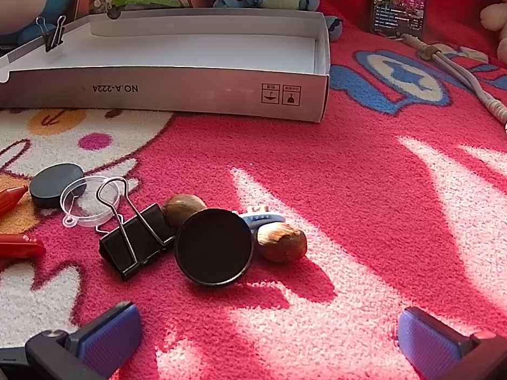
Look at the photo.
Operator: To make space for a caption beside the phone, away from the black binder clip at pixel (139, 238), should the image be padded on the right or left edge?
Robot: right
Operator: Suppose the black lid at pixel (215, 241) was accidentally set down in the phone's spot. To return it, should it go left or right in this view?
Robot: left
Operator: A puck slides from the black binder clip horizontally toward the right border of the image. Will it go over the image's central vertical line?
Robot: yes
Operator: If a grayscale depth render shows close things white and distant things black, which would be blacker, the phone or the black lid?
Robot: the phone
